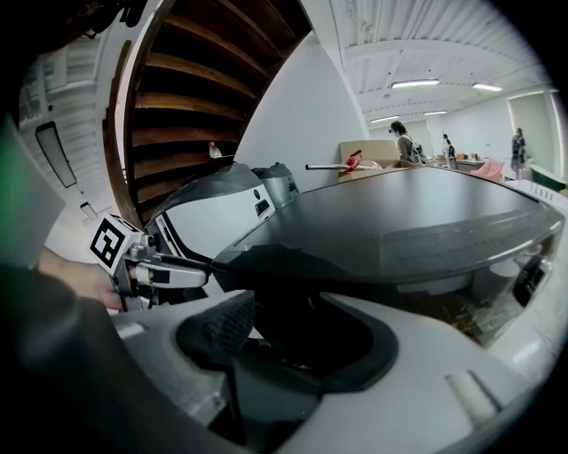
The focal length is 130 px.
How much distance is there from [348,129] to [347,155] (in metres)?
0.312

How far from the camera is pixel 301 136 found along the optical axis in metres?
1.309

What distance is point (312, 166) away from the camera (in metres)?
0.763

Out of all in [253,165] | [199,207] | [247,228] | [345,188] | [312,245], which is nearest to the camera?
[312,245]

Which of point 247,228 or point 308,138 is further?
point 308,138

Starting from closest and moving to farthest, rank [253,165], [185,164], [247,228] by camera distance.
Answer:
[247,228]
[185,164]
[253,165]

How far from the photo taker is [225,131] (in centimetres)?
131.5

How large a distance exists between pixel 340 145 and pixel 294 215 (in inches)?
52.71

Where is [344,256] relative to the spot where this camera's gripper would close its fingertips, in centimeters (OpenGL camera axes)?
(6.4, 2.5, -1.0)

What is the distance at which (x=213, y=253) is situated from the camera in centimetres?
46.3

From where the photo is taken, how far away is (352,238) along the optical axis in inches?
5.17

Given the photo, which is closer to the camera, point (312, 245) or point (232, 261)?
point (312, 245)

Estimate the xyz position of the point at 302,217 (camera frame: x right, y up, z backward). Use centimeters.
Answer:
(3.3, 1.6, -23.7)

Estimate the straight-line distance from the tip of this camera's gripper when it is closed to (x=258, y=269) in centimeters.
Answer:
3.9

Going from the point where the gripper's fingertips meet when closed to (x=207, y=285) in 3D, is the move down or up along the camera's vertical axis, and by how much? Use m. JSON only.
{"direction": "down", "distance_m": 0.208}

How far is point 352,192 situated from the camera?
28.7 cm

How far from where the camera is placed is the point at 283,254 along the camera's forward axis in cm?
14.6

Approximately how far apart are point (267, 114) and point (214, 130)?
629 mm

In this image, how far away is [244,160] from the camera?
1.636 meters

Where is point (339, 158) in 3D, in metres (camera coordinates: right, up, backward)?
(0.600, 0.737, -1.291)

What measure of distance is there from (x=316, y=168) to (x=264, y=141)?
1047 millimetres

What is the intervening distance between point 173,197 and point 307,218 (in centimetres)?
53.5

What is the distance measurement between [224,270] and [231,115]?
5.360 ft

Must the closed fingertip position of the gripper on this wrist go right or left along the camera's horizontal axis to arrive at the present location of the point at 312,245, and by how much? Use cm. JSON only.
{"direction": "right", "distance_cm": 3.9}

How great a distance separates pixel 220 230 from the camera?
447 mm

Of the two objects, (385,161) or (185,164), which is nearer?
(385,161)

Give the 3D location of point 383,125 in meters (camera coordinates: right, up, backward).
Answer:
(3.632, 3.677, -3.478)
